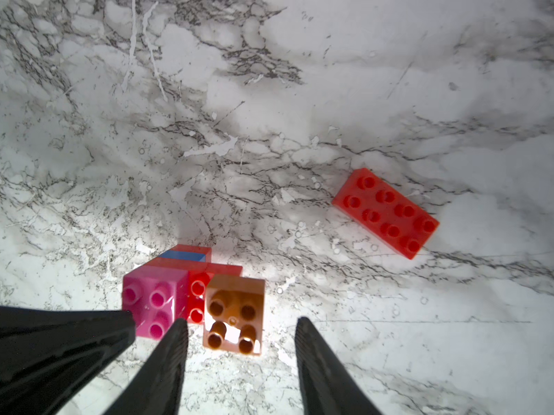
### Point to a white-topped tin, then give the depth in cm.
not in view

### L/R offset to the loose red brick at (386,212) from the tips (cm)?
right by 10.1

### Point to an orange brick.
(234,315)

